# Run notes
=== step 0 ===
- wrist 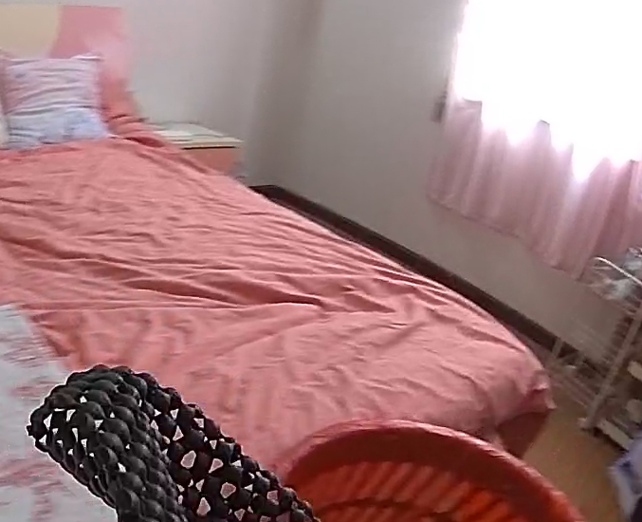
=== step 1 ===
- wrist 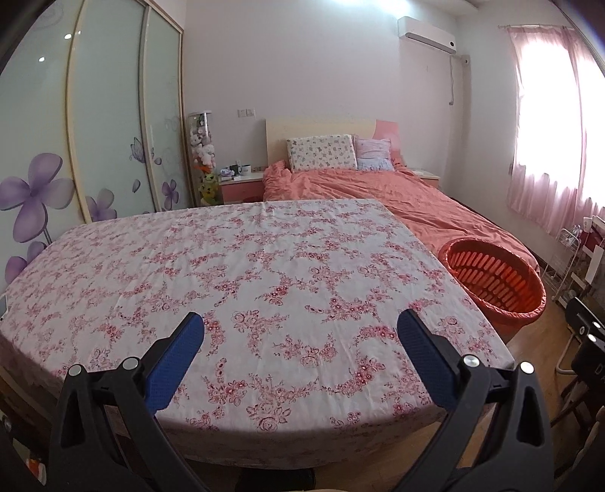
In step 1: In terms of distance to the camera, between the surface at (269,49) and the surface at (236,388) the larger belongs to the surface at (269,49).
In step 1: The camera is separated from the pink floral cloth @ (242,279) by 0.35 metres.
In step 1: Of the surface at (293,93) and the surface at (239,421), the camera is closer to the surface at (239,421).
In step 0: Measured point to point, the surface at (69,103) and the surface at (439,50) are 1.70 metres apart.
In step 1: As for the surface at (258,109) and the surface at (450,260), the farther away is the surface at (258,109).
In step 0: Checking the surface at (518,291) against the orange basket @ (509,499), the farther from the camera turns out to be the surface at (518,291).
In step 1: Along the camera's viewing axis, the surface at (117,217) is 1.07 metres out.
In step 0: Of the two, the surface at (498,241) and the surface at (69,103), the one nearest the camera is the surface at (69,103).
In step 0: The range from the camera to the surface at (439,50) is 2.69 metres.
